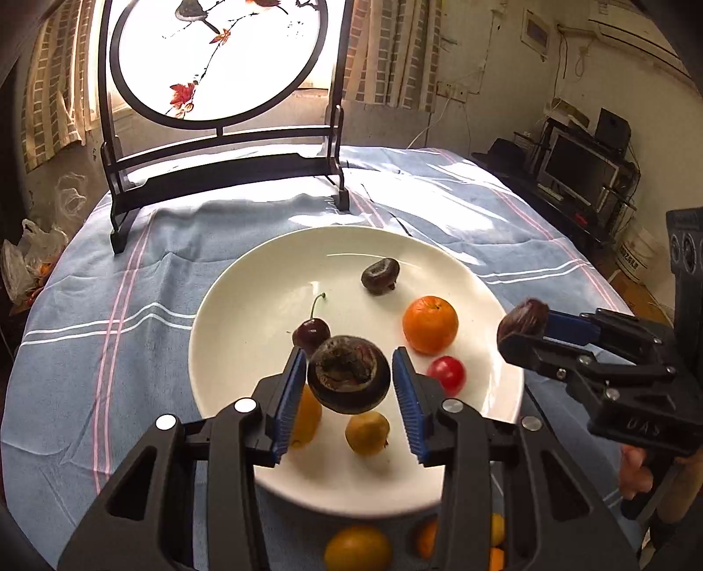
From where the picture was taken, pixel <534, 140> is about 108.1 cm away.
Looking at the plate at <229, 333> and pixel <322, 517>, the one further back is the plate at <229, 333>.
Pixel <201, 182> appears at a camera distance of 33.1 cm.
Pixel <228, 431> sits 6.3 cm from the camera.
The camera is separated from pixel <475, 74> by 90.2 cm.
